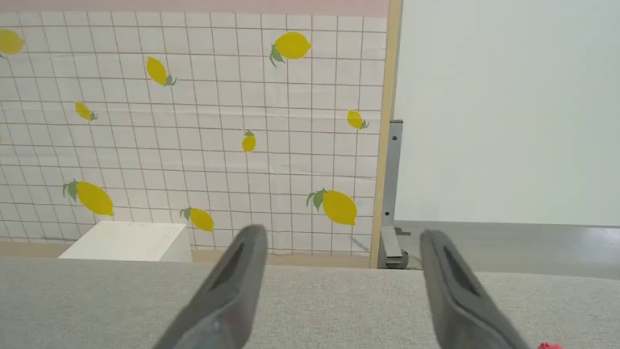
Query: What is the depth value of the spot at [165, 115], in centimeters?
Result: 89.3
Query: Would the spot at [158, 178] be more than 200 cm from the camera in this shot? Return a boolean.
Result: False
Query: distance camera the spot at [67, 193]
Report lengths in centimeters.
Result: 98.9
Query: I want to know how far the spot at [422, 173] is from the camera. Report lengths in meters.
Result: 1.044
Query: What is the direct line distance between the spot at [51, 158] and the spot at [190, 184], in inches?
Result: 13.1
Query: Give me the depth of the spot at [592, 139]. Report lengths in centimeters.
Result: 97.0
